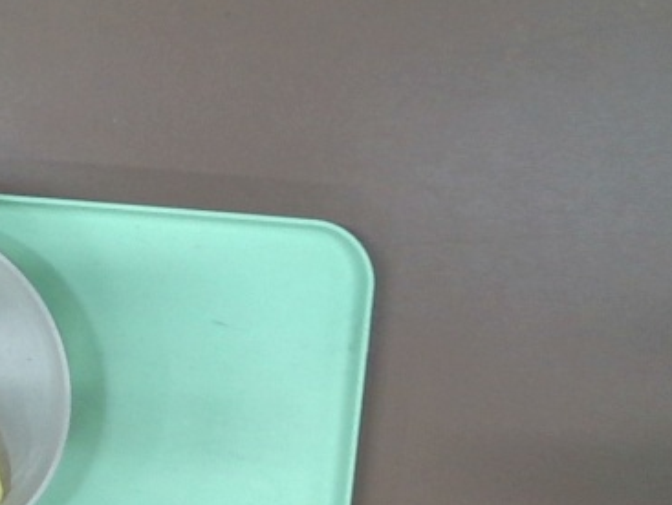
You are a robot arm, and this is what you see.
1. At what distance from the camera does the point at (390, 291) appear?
398 millimetres
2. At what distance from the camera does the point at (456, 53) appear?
395 millimetres
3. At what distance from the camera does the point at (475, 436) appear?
404 millimetres
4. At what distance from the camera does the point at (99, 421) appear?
389 millimetres
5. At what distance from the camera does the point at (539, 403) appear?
406 millimetres
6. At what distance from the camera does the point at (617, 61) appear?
399 millimetres
